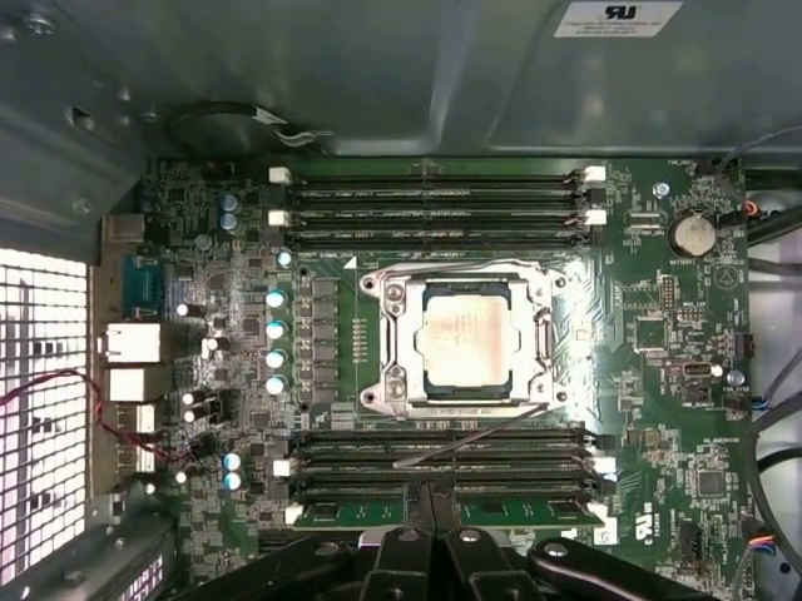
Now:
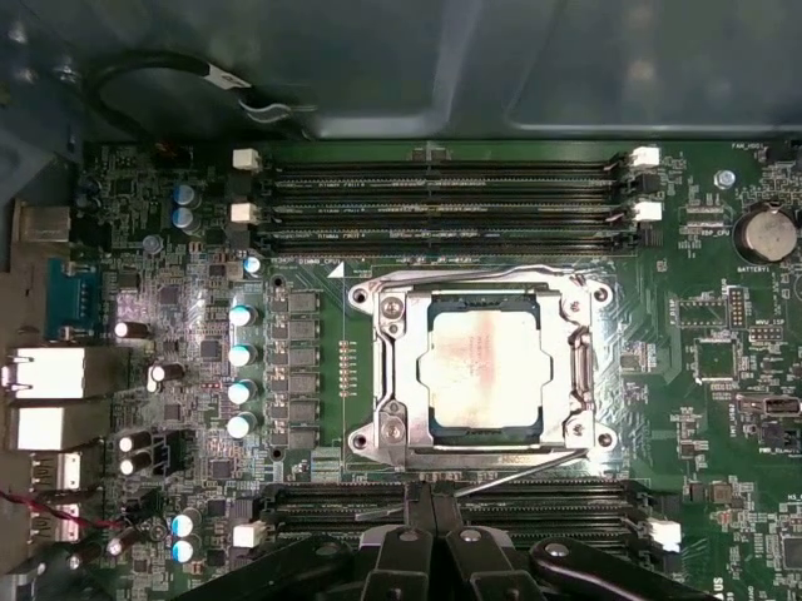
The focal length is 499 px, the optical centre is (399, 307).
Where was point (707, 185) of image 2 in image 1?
[647, 195]
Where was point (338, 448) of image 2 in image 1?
[352, 403]
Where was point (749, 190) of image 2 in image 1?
[681, 199]
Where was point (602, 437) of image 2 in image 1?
[559, 394]
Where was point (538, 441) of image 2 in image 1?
[508, 397]
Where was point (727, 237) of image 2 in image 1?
[662, 236]
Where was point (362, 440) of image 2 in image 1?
[371, 396]
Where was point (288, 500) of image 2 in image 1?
[314, 443]
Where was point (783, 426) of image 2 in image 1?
[701, 385]
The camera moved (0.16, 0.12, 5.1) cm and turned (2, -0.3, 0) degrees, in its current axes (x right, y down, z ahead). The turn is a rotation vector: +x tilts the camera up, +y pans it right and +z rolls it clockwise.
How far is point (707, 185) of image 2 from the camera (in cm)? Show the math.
Match in image 1: (647, 195)
Lens distortion: small
With the camera's turn undone = (647, 195) rotated by (-2, 0.3, 0) degrees = (648, 213)
Disparity in x = 648 - 707 = -59 px
Pixels from centre = 648 - 399 = 249 px
Depth = (focal length * move right - pixels from centre * move ahead) / disparity = (499 * 0.16 - 249 * 5.1) / (-59) = (79.84 - 1269.9) / (-59) = -1190.06 / (-59) = 20.2 cm
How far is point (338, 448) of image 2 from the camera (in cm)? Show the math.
Match in image 1: (352, 403)
Lens distortion: small
With the camera's turn undone = (352, 403) rotated by (-2, 0.3, 0) degrees = (354, 421)
Disparity in y = 421 - 448 = -27 px
Pixels from centre = 421 - 307 = 114 px
Depth = (focal length * move down - pixels from centre * move ahead) / disparity = (499 * 0.12 - 114 * 5.1) / (-27) = (59.88 - 581.4) / (-27) = -521.52 / (-27) = 19.3 cm
